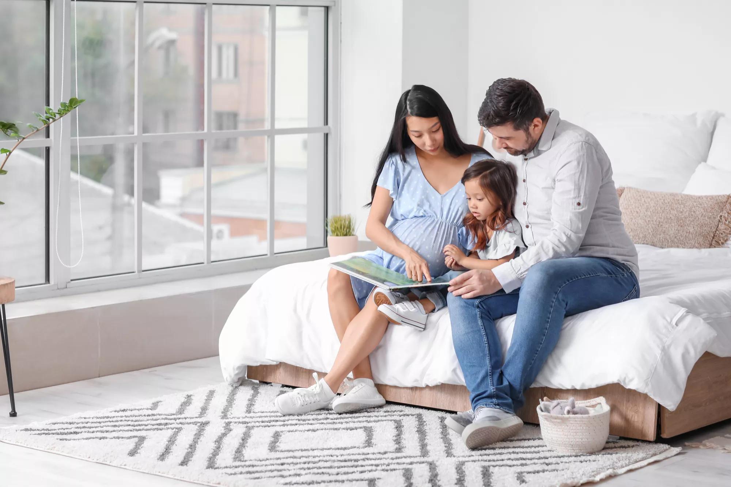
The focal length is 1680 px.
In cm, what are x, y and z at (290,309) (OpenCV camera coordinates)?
(-26, 23, 588)

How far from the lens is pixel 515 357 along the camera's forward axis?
15.7 feet

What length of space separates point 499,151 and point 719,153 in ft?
3.72

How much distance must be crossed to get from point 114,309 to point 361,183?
7.87 ft

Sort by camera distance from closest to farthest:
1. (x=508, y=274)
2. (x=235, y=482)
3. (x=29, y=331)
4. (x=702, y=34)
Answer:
(x=235, y=482) → (x=508, y=274) → (x=29, y=331) → (x=702, y=34)

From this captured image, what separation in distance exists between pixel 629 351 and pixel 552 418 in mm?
277

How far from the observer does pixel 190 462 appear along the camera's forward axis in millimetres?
4494

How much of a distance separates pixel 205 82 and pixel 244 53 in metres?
0.39

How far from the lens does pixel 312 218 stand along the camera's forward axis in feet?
29.2

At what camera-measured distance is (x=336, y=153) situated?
29.3ft

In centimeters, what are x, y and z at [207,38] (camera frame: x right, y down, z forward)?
(-72, -94, 771)

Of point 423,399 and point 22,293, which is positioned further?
point 22,293

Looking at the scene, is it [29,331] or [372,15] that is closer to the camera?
[29,331]

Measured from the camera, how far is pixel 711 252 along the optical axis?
6471mm

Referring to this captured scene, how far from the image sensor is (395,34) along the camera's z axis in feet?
27.8

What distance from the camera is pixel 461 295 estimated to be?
504cm

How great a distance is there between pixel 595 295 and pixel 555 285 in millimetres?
178

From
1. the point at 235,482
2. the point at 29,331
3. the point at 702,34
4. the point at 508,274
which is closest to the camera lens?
the point at 235,482

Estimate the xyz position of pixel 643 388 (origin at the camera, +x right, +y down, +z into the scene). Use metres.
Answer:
(0.75, 0.39, 4.51)

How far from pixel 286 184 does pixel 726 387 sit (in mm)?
3907

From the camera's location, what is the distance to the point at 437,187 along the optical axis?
5.56 metres

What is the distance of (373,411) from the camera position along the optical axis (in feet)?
17.8

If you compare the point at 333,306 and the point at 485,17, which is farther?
the point at 485,17
